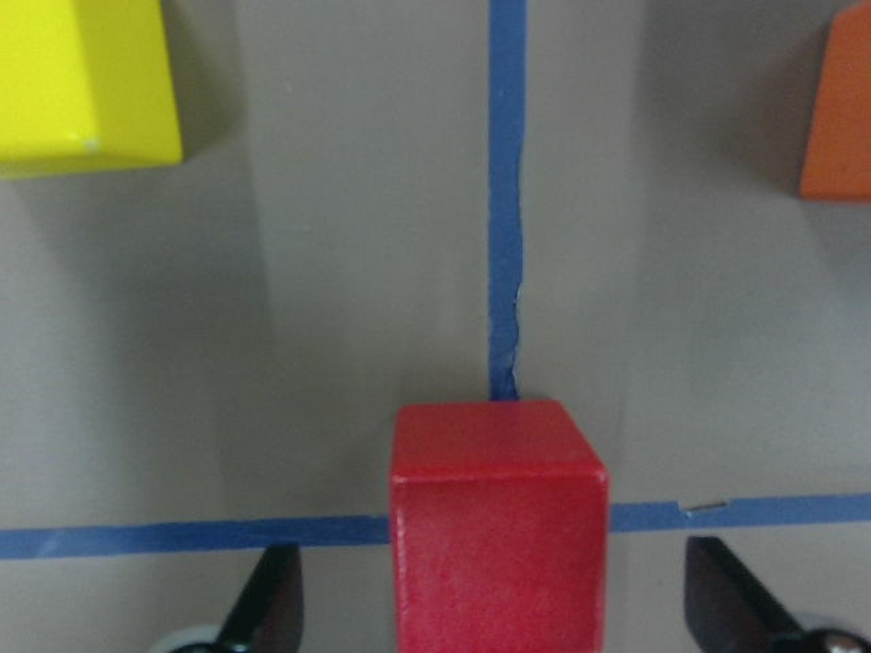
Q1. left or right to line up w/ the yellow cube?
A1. Relative to the gripper, the yellow cube is on the left.

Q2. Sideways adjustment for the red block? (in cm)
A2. With respect to the gripper tips, the lateral displacement of the red block is 0.2 cm right.

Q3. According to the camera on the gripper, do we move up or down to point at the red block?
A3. To face the red block head-on, the arm should shift in its camera frame up.

